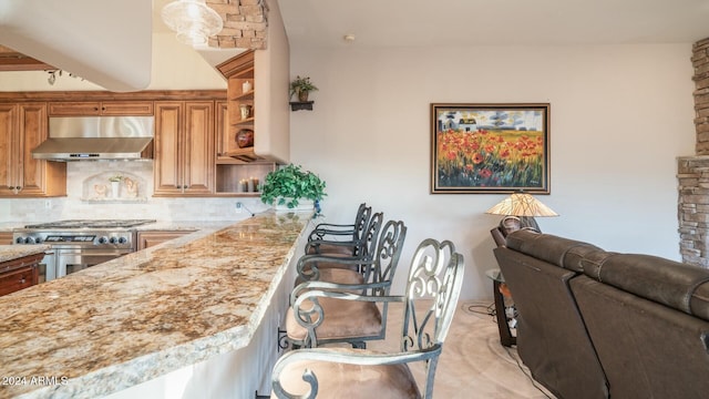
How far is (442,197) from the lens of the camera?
3848 millimetres

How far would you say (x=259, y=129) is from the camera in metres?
2.76

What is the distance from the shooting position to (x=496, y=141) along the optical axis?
3801 millimetres

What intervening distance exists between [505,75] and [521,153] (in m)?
0.91

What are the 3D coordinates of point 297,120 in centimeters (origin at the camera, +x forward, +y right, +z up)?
(387, -66, 91)

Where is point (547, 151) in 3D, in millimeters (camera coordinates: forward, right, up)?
(3766, 2170, 541)

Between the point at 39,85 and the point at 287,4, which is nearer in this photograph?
the point at 287,4

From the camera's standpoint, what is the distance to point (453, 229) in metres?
3.84

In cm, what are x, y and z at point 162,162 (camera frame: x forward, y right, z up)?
(377, -216, 42)

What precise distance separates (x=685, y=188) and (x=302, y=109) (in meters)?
4.29

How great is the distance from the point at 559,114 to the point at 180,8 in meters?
3.83

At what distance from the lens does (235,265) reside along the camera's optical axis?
38.8 inches

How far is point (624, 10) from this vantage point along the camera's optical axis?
313 cm

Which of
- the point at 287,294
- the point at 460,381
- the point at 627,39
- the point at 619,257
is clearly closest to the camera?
the point at 619,257

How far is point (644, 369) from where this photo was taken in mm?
1229

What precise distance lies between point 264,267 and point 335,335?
0.61 metres

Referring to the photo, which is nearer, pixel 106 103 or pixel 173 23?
pixel 173 23

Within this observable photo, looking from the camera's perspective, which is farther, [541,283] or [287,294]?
[287,294]

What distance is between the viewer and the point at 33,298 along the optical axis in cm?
71

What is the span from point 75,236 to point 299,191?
232 centimetres

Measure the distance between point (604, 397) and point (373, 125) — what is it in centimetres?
306

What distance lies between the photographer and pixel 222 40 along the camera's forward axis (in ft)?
8.96

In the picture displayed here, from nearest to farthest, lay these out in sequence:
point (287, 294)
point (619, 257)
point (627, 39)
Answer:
point (619, 257) < point (287, 294) < point (627, 39)
